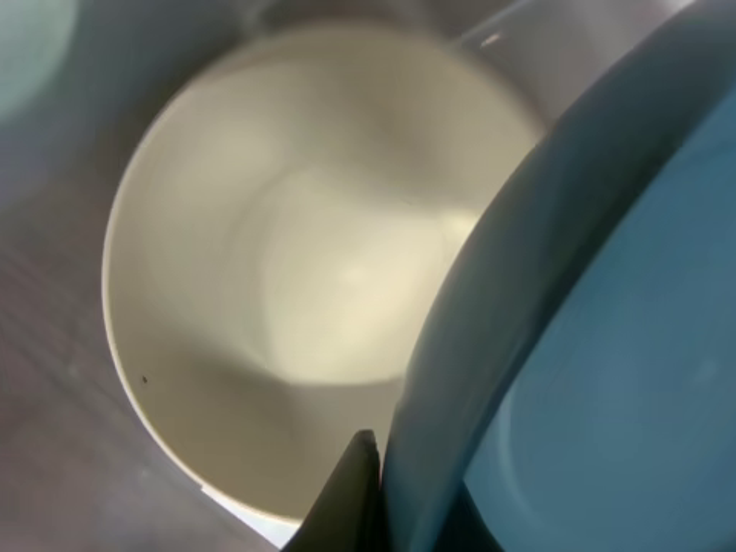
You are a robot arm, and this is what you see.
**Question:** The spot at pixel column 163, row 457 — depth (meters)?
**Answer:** 0.237 m.

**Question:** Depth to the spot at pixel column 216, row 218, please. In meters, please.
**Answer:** 0.204 m.

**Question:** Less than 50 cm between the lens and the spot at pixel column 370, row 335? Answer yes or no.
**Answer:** Yes.

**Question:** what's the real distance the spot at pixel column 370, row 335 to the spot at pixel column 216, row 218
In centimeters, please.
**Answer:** 8.8 cm.

